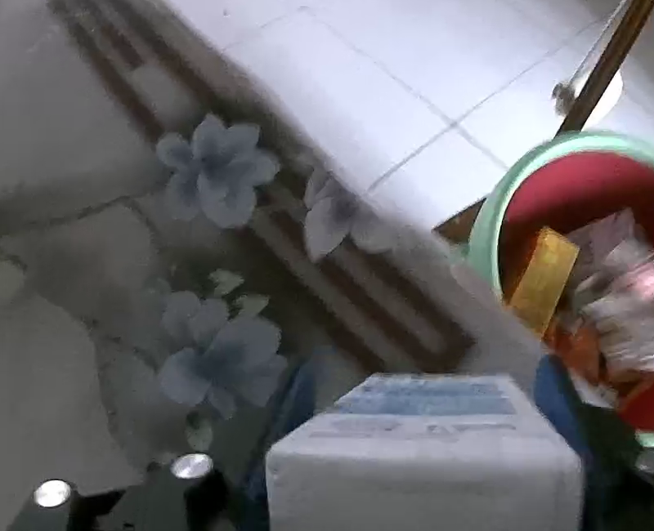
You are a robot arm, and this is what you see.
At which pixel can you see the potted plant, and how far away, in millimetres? I can't see the potted plant here.
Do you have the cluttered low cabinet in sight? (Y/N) N
